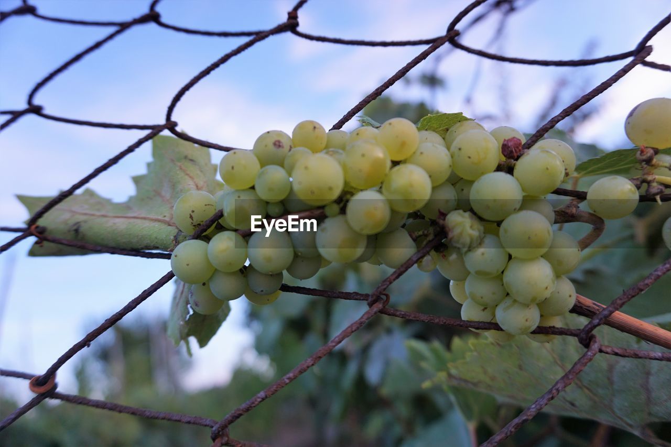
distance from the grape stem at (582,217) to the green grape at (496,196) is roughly 0.030 metres
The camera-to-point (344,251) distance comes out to 0.147 metres.
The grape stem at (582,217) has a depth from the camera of 0.162 metres.
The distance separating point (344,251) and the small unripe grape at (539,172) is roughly 0.050 metres.
